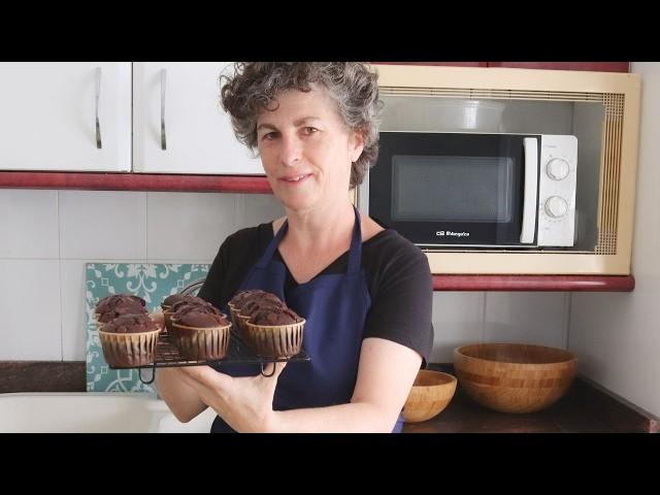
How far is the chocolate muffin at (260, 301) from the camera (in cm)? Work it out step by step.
Endpoints: (234, 327), (280, 299)
True span: about 7.6 cm
Apparent span = sqrt((280 - 234)^2 + (327 - 299)^2) = 54 px
Focal length: about 630 px
Depth = focal length * true span / apparent span = 630 * 7.6 / 54 = 88.7 cm
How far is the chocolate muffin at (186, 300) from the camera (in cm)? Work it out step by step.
Endpoints: (163, 330), (203, 300)
True span: about 7.0 cm
Apparent span = sqrt((203 - 163)^2 + (330 - 300)^2) = 50 px
Depth = focal length * true span / apparent span = 630 * 7.0 / 50 = 88.2 cm
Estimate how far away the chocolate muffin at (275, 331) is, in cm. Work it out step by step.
Endpoints: (245, 324), (305, 324)
True span: about 7.8 cm
Apparent span = 305 - 245 = 60 px
Depth = focal length * true span / apparent span = 630 * 7.8 / 60 = 81.9 cm
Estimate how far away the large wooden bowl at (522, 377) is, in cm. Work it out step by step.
Endpoints: (453, 366), (576, 373)
True span: about 27.6 cm
Apparent span = sqrt((576 - 453)^2 + (373 - 366)^2) = 123 px
Depth = focal length * true span / apparent span = 630 * 27.6 / 123 = 141.4 cm
